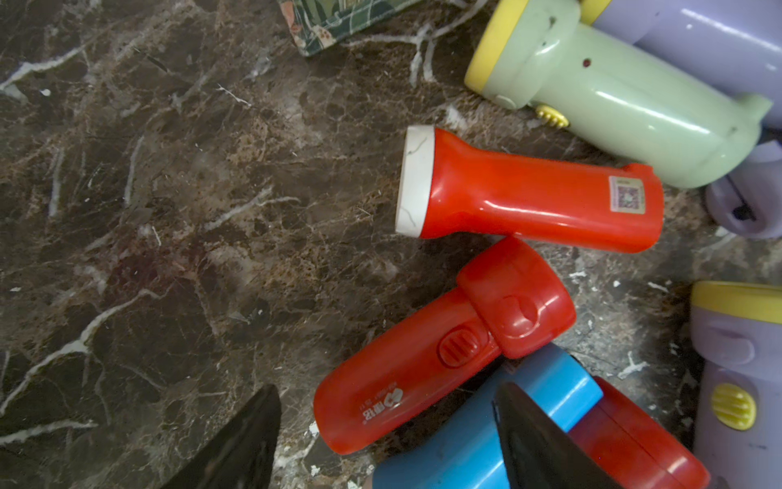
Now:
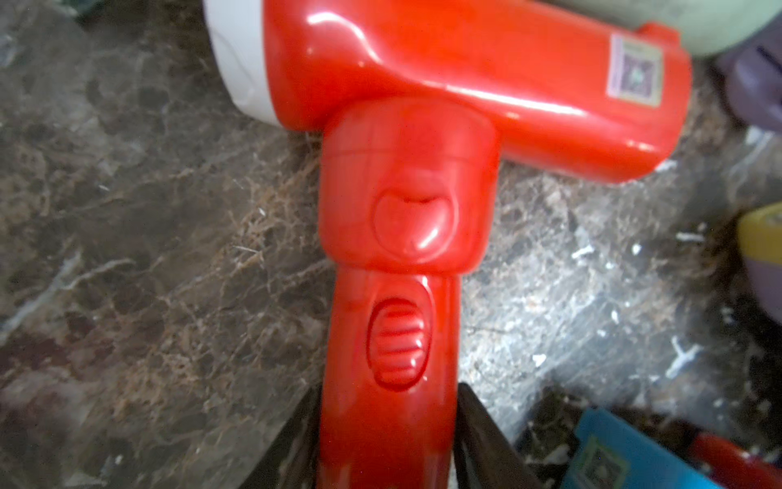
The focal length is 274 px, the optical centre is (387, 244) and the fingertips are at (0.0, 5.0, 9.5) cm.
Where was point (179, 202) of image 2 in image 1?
[333, 173]
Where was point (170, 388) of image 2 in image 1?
[300, 280]
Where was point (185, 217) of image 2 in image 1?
[335, 183]
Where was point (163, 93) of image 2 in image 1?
[341, 109]
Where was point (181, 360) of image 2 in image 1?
[310, 265]
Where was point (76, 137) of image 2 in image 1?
[287, 122]
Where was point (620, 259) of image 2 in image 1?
[603, 287]
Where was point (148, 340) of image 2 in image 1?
[295, 247]
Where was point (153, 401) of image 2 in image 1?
[288, 284]
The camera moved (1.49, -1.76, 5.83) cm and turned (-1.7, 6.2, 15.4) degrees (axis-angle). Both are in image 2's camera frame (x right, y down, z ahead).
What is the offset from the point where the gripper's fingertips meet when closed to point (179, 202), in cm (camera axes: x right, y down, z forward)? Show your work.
Same point in image 1: (333, 173)
Lens distortion: small
Without the rotation = (333, 173) rotated by (1.7, -6.2, -15.4) degrees = (282, 184)
Parallax in x = 282 − 179 = 103 px
Pixels from centre = 282 − 387 = -105 px
Depth = (focal length × move right − pixels from centre × move ahead) / parallax = (274 × 1.49 − (-105) × 5.83) / 103 = (408.26 − (-612.15)) / 103 = 1020.41 / 103 = 9.9 cm
Right of the camera = (x − centre x) × depth / focal length = (179 − 387) × 9.9 / 274 = -7.5 cm
Down from the camera = (y − centre y) × depth / focal length = (202 − 244) × 9.9 / 274 = -1.5 cm
From the fingertips = (right, down, depth) − fingertips = (-7.5, -1.5, 9.9) − (0.0, 5.0, 9.5) = (-7.5, -6.5, 0.4) cm
Would the fingertips close on that exact spot? no
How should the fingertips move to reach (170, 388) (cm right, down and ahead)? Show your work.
Same point in image 1: (300, 280)
Lens distortion: small
Without the rotation = (300, 280) rotated by (1.7, -6.2, -15.4) degrees = (279, 300)
Parallax in x = 279 − 170 = 109 px
Pixels from centre = 279 − 387 = -108 px
Depth = (focal length × move right − pixels from centre × move ahead) / parallax = (274 × 1.49 − (-108) × 5.83) / 109 = (408.26 − (-629.64)) / 109 = 1037.9 / 109 = 9.5 cm
Right of the camera ≈ -7.6 cm
Down from the camera ≈ 4.7 cm
From the fingertips = (right, down, depth) − fingertips = (-7.6, 4.7, 9.5) − (0.0, 5.0, 9.5) = (-7.6, -0.3, 0.0) cm
Would the fingertips close on that exact spot? no
